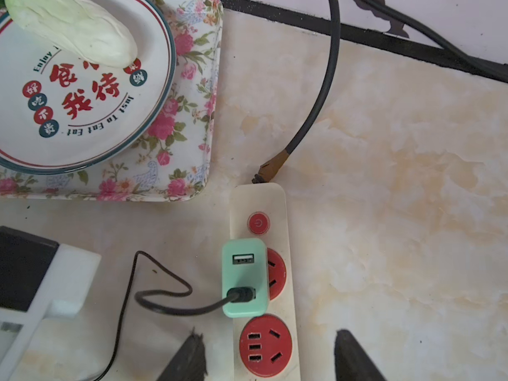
> How much lateral travel brings the tool tip in line with the plate @ (11, 124)?
0.247 m left
> How much lateral travel brings the tool tip in line with the green adapter @ (245, 279)?
0.015 m left
> How much lateral travel brings the tool tip in line with the floral tray @ (181, 158)?
0.085 m left
> How far is the plate @ (11, 124) from the tool's pointing line, up or down, in the wrist camera image?
0.021 m up
> How much more forward travel do the fingers need to be level with the floral tray @ (181, 158)?
Around 0.188 m
